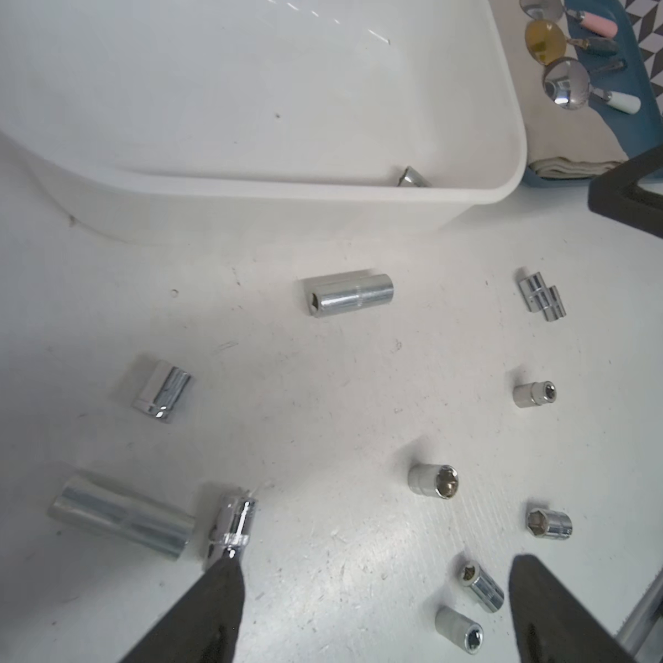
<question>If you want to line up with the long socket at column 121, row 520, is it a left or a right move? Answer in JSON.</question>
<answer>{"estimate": "left"}</answer>
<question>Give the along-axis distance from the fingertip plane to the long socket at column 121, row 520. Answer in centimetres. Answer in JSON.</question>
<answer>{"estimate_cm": 3.2}</answer>
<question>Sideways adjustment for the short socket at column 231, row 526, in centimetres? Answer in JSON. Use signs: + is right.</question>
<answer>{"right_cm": -4.8}</answer>
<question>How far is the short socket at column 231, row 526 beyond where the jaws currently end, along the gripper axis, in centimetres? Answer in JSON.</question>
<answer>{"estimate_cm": 4.3}</answer>
